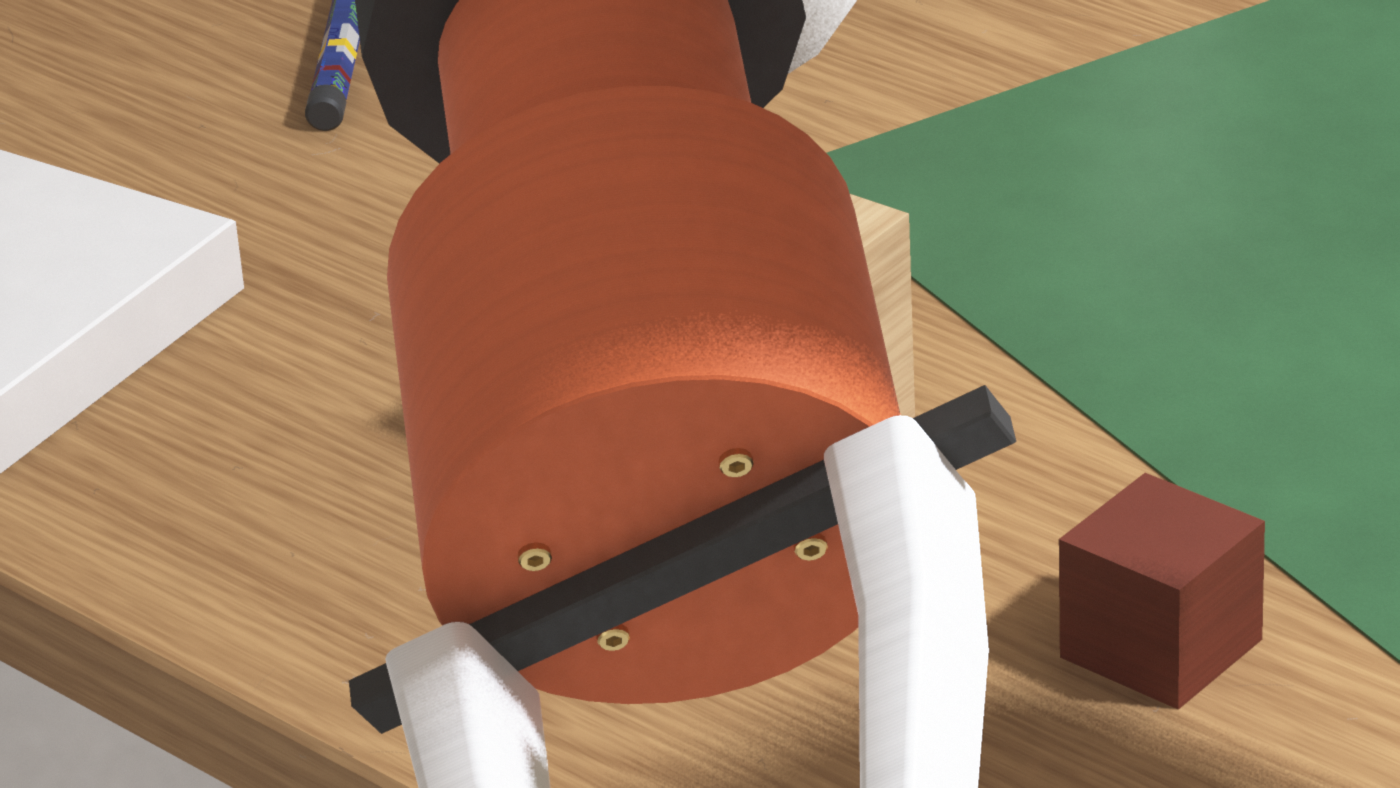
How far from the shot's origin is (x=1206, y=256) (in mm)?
1145

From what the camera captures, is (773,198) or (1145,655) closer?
(773,198)

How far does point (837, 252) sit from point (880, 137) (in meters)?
0.546

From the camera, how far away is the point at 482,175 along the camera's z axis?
2.173 ft

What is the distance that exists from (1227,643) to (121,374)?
301 millimetres

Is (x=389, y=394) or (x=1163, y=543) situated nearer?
(x=1163, y=543)

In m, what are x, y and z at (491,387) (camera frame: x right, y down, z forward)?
(-0.030, -0.001, 0.637)

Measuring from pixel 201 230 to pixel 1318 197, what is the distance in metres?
0.294

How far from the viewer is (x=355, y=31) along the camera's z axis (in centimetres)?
125.9

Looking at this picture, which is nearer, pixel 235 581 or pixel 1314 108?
pixel 235 581

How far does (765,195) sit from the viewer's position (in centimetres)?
65.7

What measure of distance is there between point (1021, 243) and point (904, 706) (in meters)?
0.564

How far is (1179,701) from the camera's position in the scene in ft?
3.229

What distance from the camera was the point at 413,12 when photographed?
717 millimetres

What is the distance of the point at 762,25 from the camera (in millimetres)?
730

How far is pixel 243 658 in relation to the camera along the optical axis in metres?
1.020

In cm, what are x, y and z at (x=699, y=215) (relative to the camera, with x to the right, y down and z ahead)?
(0.0, -2.6, 64.8)

